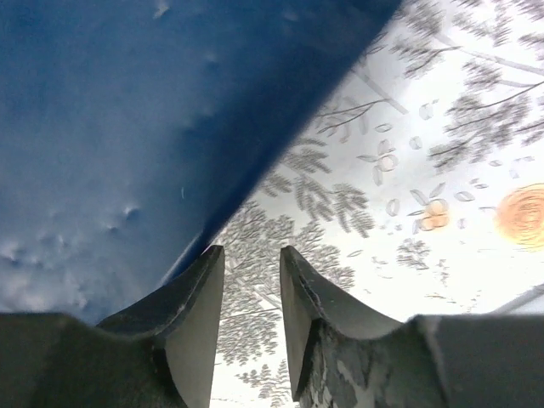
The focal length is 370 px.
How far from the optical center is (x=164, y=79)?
0.11m

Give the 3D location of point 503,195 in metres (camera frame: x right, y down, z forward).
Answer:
(0.118, -0.005, 0.193)

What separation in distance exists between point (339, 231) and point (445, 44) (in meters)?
0.10

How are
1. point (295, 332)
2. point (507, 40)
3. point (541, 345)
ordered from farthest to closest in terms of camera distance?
point (507, 40) > point (295, 332) > point (541, 345)

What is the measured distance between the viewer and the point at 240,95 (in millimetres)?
116

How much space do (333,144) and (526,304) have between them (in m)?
0.15

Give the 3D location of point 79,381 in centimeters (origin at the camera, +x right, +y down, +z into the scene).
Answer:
(-1.9, 1.7, 3.4)

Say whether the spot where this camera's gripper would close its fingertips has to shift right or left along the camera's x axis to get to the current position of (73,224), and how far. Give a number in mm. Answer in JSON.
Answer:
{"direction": "left", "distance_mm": 57}

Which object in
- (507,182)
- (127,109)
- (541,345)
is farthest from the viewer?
(507,182)

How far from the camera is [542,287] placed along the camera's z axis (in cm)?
21.3

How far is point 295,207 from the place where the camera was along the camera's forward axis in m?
0.19

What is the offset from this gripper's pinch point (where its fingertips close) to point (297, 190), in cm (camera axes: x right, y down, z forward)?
(2.2, -2.7, 4.0)

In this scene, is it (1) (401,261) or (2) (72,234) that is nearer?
(2) (72,234)

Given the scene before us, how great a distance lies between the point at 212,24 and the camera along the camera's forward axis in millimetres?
110

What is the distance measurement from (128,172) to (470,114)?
0.16 meters

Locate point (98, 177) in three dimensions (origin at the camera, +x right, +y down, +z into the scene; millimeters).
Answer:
(-56, -9, 116)

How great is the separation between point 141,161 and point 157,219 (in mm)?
20

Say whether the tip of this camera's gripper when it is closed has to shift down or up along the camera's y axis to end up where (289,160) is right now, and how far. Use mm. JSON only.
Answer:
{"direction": "up", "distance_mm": 42}

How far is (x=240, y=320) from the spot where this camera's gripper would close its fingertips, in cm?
8.3

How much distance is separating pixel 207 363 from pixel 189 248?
0.131ft

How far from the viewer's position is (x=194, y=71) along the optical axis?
112mm

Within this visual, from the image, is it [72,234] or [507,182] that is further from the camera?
[507,182]

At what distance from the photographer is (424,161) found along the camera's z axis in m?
0.19

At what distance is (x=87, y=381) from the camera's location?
0.04 m

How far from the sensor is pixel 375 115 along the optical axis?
0.581 ft

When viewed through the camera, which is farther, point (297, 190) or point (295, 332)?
point (297, 190)

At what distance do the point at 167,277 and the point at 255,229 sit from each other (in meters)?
0.08
